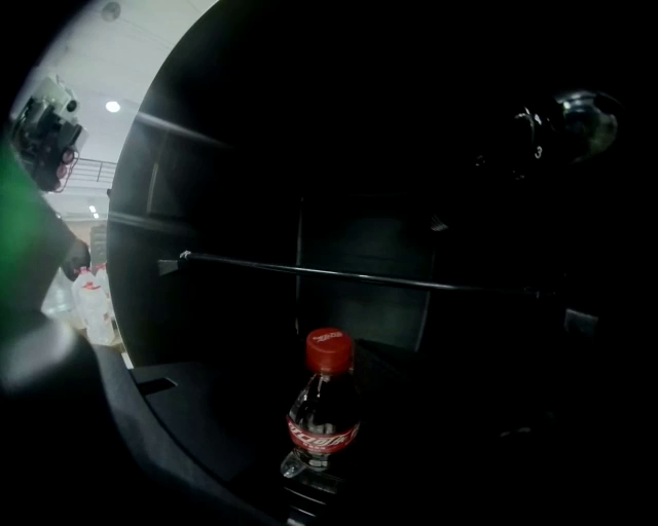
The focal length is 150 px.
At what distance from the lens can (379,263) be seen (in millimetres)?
281

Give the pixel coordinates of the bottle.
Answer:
(322, 410)

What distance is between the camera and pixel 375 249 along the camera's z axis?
11.09 inches

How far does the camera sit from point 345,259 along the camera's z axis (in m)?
0.302

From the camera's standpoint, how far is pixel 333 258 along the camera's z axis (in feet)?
1.019

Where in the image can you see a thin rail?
(339, 272)

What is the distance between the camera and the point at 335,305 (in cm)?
32.5

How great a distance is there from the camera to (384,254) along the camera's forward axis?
27.7 centimetres

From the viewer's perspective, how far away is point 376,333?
0.298 meters

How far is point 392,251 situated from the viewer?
0.893ft
